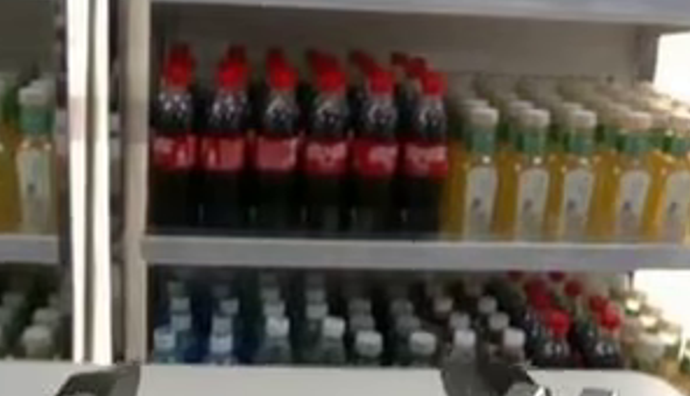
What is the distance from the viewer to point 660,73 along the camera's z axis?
1460 mm

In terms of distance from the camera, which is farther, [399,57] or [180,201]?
[399,57]

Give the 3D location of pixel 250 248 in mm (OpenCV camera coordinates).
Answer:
(-133, 69, 1057)

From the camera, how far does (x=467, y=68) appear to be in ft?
4.66

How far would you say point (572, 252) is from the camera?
111.4cm

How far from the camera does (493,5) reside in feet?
3.44

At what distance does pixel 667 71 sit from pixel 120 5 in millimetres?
1007

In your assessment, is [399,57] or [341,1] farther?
[399,57]

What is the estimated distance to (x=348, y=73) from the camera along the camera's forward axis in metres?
1.19

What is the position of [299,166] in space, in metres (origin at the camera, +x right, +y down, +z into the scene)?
(-0.067, -0.045, 1.092)

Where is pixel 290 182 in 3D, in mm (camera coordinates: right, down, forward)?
(-80, -22, 1082)

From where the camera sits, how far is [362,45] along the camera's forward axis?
4.484 feet

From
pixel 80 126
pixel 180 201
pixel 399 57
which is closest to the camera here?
pixel 80 126

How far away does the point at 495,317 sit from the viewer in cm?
122.7

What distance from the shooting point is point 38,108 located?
3.304 ft

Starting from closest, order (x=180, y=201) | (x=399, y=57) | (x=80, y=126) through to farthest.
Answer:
(x=80, y=126)
(x=180, y=201)
(x=399, y=57)

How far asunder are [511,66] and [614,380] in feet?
3.10

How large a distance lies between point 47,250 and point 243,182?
0.29 m

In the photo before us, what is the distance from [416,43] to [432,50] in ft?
0.11

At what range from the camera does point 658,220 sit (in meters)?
1.15

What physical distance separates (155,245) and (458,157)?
17.47 inches

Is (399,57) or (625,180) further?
(399,57)

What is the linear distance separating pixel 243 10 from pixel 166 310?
52.8 cm
